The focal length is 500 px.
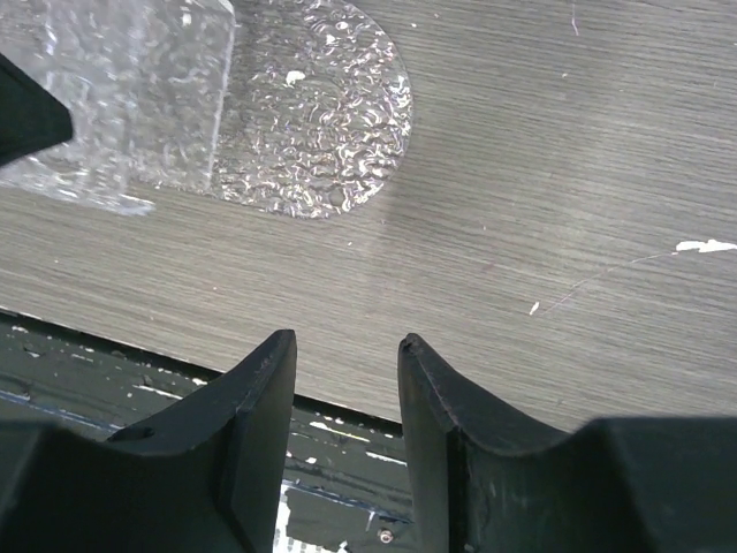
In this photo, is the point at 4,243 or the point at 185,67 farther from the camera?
the point at 4,243

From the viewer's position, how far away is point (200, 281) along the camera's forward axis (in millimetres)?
315

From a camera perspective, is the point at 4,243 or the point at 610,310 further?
the point at 4,243

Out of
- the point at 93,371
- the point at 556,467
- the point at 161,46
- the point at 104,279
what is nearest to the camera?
the point at 556,467

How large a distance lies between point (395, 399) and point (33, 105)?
24.1cm

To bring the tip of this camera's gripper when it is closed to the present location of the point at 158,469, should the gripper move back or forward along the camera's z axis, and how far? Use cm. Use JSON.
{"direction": "back", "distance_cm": 10.4}

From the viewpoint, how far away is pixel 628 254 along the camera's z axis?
0.881ft

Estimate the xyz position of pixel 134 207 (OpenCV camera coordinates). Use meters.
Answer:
(-0.147, -0.043, 0.308)

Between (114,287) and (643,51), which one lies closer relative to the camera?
(643,51)

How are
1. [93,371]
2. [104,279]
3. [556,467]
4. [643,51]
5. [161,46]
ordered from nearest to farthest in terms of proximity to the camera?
1. [556,467]
2. [643,51]
3. [161,46]
4. [104,279]
5. [93,371]

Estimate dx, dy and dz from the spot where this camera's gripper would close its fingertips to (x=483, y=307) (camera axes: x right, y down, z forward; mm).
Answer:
(73, -2, 140)

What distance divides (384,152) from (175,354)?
0.193 metres

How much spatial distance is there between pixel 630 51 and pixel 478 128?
0.078m

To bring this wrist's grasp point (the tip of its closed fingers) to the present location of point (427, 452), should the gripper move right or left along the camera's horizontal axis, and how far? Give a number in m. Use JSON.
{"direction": "right", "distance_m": 0.019}

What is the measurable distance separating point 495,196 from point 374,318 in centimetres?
9.9

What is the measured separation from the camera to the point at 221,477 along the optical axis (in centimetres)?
6.6

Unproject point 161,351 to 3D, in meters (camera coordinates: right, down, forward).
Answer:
(-0.141, 0.051, 0.334)

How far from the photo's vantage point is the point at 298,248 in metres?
0.298

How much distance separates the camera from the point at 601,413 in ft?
0.969

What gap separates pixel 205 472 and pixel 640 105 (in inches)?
10.51

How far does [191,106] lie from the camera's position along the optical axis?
0.285 metres

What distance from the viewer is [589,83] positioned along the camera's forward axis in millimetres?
250

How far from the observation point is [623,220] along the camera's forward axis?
0.264 meters

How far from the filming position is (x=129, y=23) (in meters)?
0.277

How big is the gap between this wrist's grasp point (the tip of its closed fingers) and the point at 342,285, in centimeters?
15.2

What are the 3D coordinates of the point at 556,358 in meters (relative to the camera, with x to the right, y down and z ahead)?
(0.109, 0.048, 0.291)

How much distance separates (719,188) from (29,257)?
0.416m
